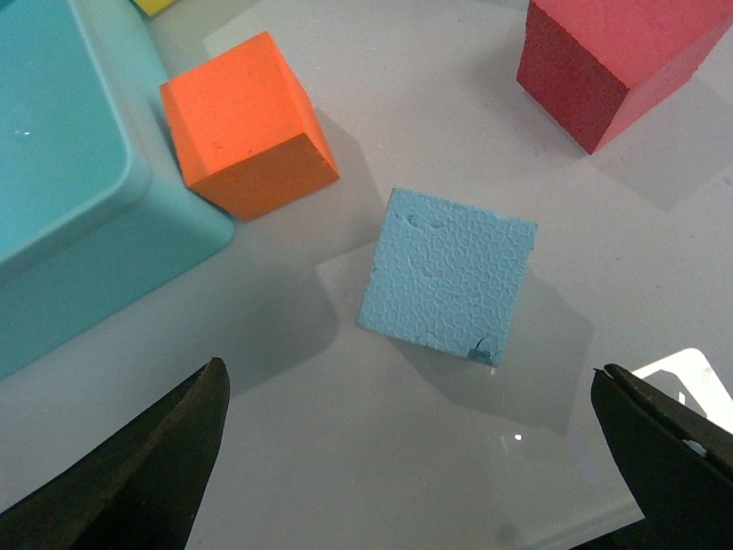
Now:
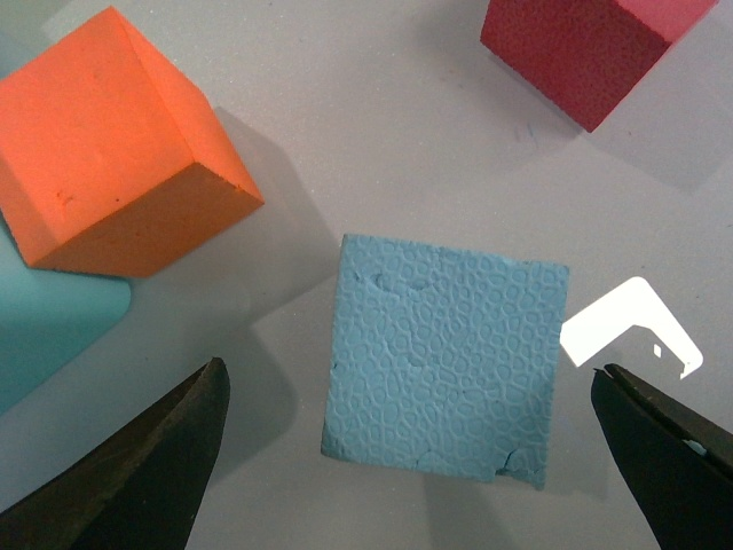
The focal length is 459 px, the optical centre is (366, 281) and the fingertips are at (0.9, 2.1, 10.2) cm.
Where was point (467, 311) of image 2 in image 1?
[466, 245]
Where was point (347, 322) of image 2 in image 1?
[386, 243]
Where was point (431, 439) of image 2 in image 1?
[429, 324]
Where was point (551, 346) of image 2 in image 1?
[518, 273]
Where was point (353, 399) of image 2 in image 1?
[382, 292]
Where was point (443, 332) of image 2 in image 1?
[448, 257]
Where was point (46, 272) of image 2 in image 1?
[194, 194]
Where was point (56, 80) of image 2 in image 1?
[223, 73]
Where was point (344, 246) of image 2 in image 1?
[392, 196]
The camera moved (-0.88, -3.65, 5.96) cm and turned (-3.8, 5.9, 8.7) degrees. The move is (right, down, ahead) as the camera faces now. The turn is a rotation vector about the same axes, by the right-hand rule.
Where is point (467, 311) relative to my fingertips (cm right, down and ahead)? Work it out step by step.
Match in image 1: (466, 245)
Lens distortion: small
With the camera's turn undone = (466, 245) rotated by (3.8, -5.9, -8.7) degrees = (409, 204)
Disparity in y = 204 - 311 = -107 px
Pixels from centre = 204 - 281 = -77 px
Depth = (focal length * move down - pixels from centre * move ahead) / disparity = (459 * (-3.65) - (-77) * 5.96) / (-107) = (-1675.35 - (-458.92)) / (-107) = -1216.43 / (-107) = 11.4 cm
Right of the camera = (x - centre x) * depth / focal length = (467 - 366) * 11.4 / 459 = 2.5 cm
Down from the camera = (y - centre y) * depth / focal length = (311 - 281) * 11.4 / 459 = 0.7 cm
From the fingertips = (right, down, depth) - fingertips = (2.5, 0.7, 11.4) - (0.9, 2.1, 10.2) = (1.6, -1.4, 1.2) cm
Between the fingers? no
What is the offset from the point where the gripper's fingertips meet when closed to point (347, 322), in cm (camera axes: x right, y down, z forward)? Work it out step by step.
Match in image 1: (386, 243)
Lens distortion: small
With the camera's turn undone = (386, 243) rotated by (3.8, -5.9, -8.7) degrees = (330, 213)
Disparity in y = 213 - 322 = -109 px
Pixels from centre = 213 - 281 = -68 px
Depth = (focal length * move down - pixels from centre * move ahead) / disparity = (459 * (-3.65) - (-68) * 5.96) / (-109) = (-1675.35 - (-405.28)) / (-109) = -1270.07 / (-109) = 11.7 cm
Right of the camera = (x - centre x) * depth / focal length = (347 - 366) * 11.7 / 459 = -0.5 cm
Down from the camera = (y - centre y) * depth / focal length = (322 - 281) * 11.7 / 459 = 1.0 cm
From the fingertips = (right, down, depth) - fingertips = (-0.5, 1.0, 11.7) - (0.9, 2.1, 10.2) = (-1.4, -1.1, 1.5) cm
Between the fingers? no
